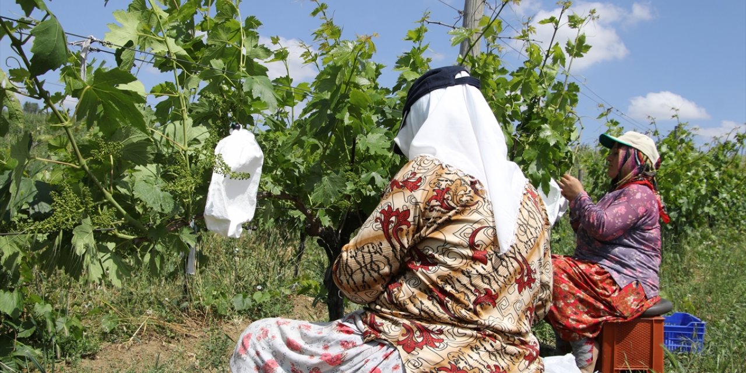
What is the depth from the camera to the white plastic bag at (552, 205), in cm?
357.0
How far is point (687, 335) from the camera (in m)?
3.732
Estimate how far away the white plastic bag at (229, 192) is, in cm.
219.1
